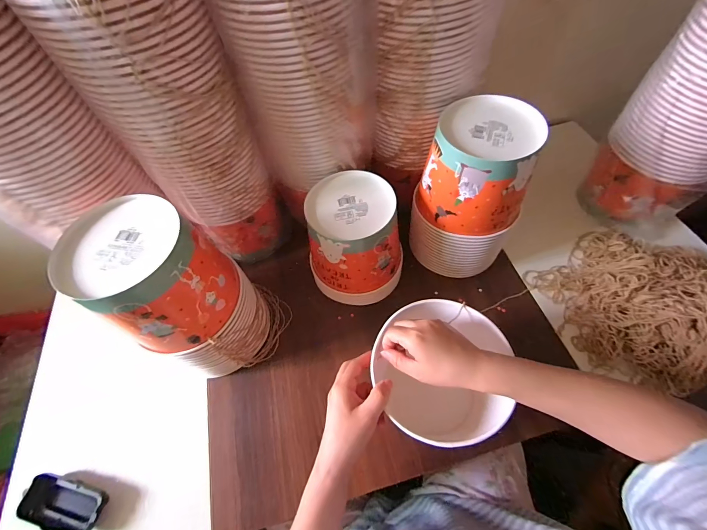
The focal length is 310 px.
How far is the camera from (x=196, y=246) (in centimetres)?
35.6

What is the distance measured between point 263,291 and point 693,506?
1.848 feet

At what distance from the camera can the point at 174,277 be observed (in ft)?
1.067

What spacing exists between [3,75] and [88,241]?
0.166 metres

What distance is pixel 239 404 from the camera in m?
0.485

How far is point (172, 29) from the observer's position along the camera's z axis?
0.985ft

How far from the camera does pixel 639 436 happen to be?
11.30 inches

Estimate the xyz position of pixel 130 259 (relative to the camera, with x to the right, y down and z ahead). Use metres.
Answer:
(-0.233, -0.006, 0.328)

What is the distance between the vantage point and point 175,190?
0.435m

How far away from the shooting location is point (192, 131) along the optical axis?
1.210 ft

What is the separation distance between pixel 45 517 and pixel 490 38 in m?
0.839

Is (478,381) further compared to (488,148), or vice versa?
(488,148)

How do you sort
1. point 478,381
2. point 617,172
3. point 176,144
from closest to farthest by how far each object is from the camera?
point 478,381
point 176,144
point 617,172

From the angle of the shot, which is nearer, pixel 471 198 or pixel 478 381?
pixel 478 381

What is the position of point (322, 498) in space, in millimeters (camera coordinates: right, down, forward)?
(-31, 236, 317)

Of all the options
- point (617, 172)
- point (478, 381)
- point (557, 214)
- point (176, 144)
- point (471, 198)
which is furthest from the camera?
point (557, 214)

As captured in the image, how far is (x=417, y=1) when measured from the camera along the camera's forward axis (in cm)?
33.0

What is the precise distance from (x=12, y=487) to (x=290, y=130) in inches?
25.15

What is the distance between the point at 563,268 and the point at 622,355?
162 mm

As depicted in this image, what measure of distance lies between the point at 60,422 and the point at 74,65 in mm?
555

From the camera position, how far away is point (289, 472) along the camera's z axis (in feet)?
1.432

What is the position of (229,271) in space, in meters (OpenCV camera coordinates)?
(-0.168, 0.008, 0.425)

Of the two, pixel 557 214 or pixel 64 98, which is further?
pixel 557 214
